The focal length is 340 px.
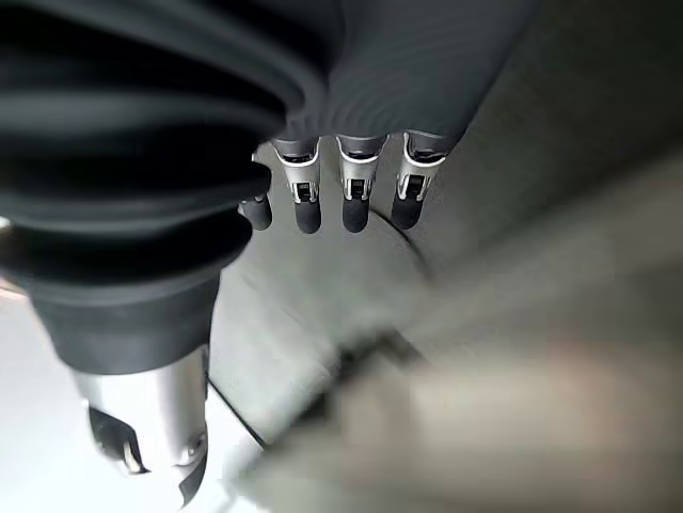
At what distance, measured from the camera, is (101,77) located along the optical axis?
0.05 metres

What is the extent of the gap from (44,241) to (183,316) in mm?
110

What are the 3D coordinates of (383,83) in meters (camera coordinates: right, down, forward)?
(0.016, -0.051, 0.090)

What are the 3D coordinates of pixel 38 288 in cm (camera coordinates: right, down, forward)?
(-6.3, 0.3, 7.5)

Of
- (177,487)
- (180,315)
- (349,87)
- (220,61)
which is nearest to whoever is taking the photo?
(220,61)

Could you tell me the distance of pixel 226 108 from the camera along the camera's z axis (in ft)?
0.21

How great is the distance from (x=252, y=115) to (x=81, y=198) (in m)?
0.04

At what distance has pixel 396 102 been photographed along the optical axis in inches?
3.81

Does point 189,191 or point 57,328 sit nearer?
point 189,191

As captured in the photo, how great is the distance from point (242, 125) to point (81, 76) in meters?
0.03

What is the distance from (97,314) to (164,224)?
5.7 centimetres

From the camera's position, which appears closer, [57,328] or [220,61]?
[220,61]

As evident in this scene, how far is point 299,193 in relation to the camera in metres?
0.21

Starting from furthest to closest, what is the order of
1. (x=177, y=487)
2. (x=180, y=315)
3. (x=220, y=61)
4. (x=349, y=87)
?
1. (x=177, y=487)
2. (x=180, y=315)
3. (x=349, y=87)
4. (x=220, y=61)

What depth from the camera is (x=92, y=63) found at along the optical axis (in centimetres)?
4.9

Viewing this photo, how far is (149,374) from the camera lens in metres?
0.19

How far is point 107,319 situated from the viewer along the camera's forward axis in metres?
0.13

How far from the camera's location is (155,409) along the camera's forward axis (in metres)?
0.21

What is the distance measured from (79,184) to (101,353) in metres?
0.15

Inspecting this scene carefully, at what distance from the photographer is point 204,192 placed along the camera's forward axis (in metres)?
0.06

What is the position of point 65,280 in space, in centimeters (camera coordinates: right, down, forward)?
(-7.3, 0.2, 9.6)

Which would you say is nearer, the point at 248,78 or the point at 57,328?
the point at 248,78
